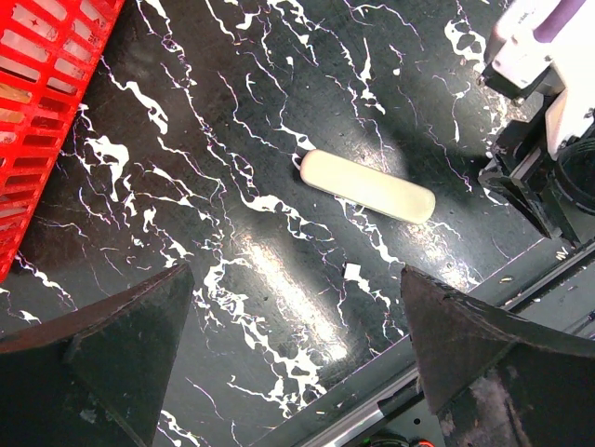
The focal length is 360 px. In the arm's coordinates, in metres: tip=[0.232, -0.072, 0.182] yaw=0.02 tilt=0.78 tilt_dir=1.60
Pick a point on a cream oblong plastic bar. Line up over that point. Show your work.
Cream oblong plastic bar: pixel (383, 193)
Spot straight below the gripper: (297, 232)
Error right in the picture ≈ 0.063 m
Error up in the picture ≈ 0.035 m
Picture right, in the arm's axes = (cos(yaw), sin(yaw)) = (cos(0.02), sin(0.02)) = (1.000, 0.020)
Picture up, in the arm's axes = (-sin(yaw), cos(yaw)) = (-0.020, 1.000)
Move = error right × picture right + error up × picture up = 0.063 × (1.000, 0.020) + 0.035 × (-0.020, 1.000) = (0.062, 0.036) m
Target = tip + move = (0.232, -0.072) + (0.062, 0.036) = (0.294, -0.036) m
Length of the move = √(0.062² + 0.036²) = 0.072 m
Lined up already (within 0.02 m)? 0.072 ≥ 0.02, so no
